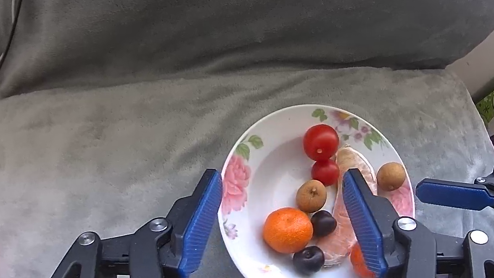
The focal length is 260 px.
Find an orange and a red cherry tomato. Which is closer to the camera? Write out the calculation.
Orange: pixel (288, 231), depth ≈ 17.0 cm
Red cherry tomato: pixel (321, 139), depth ≈ 21.2 cm
Compare the depths: 17.0 < 21.2
Closer: orange
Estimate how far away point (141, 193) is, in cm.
18.0
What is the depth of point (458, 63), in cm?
44.3
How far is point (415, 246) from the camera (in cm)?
6.3
